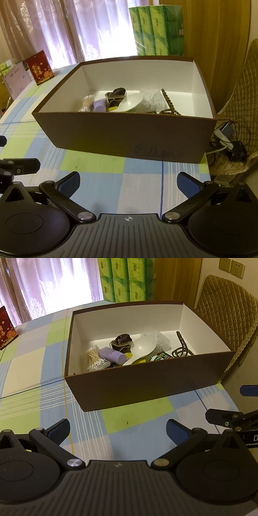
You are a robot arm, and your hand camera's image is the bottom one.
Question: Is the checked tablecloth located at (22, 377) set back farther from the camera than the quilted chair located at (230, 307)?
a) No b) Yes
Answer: a

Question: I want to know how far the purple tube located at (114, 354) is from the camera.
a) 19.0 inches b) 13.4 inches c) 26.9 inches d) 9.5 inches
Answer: b

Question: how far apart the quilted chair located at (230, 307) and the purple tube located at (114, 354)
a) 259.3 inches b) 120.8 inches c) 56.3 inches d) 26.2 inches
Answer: d

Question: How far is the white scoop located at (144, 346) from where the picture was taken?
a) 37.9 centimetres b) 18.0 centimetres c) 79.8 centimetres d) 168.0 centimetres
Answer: a

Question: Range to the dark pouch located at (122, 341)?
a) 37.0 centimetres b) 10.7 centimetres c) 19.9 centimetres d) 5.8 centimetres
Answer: a

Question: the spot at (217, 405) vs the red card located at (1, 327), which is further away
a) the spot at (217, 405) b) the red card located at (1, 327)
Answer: b

